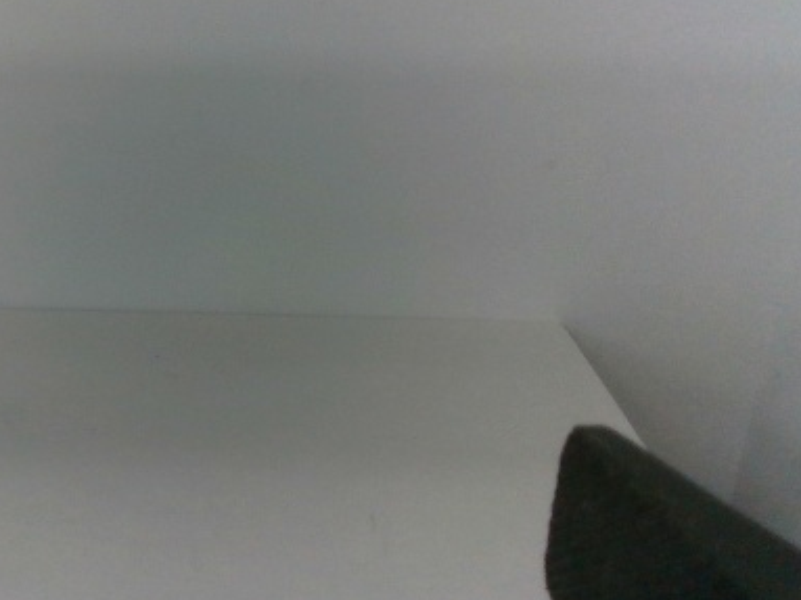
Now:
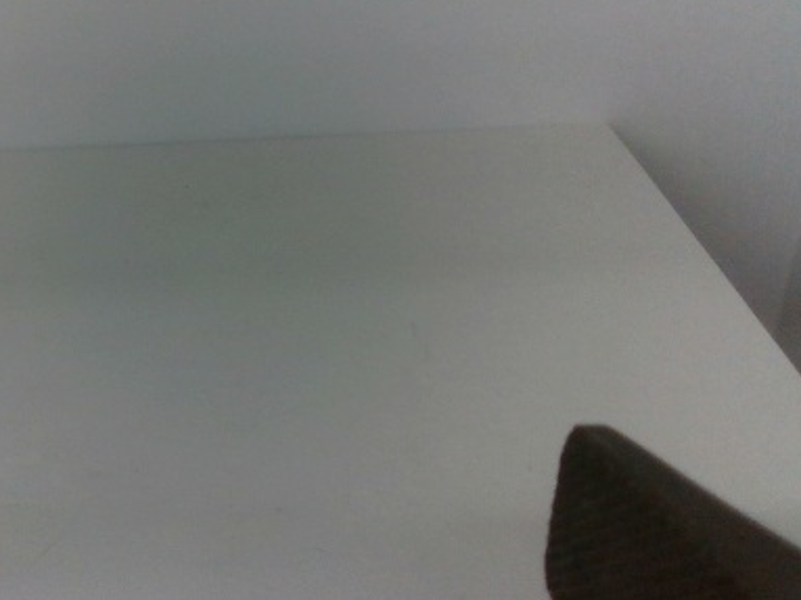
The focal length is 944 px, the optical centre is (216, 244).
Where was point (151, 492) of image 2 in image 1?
out of view
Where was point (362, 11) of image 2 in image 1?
[332, 204]
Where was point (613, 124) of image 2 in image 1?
[565, 326]
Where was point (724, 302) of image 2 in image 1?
hidden
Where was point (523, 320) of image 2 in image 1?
[476, 525]
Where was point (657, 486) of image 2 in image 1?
on the gripper
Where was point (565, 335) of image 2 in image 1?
[516, 544]
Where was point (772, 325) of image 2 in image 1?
hidden
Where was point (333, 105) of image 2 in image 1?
[299, 288]
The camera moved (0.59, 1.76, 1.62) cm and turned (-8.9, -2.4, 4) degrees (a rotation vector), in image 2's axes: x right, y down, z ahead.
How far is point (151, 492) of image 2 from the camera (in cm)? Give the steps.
Match in image 1: out of view, so can't triangulate
Depth ≈ 36.3 cm
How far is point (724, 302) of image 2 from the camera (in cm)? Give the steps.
Match in image 1: hidden, so can't triangulate
Depth ≈ 46.2 cm
